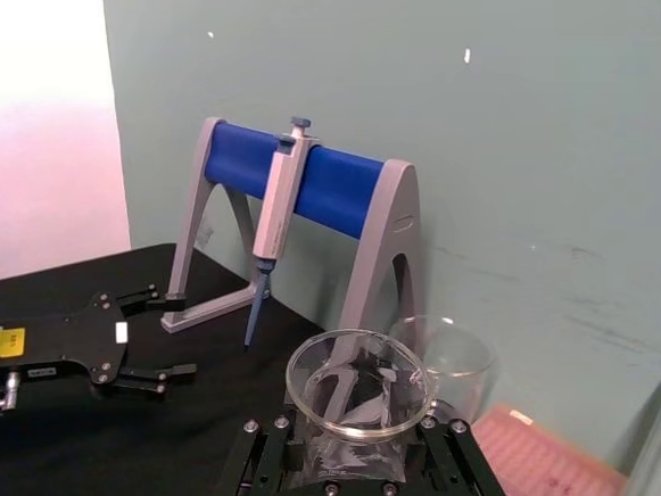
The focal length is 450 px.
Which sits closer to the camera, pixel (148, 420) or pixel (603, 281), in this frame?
pixel (603, 281)
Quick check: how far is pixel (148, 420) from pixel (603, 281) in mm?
433 mm
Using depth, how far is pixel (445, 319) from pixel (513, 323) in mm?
63 mm
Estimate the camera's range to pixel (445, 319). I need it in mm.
444 mm
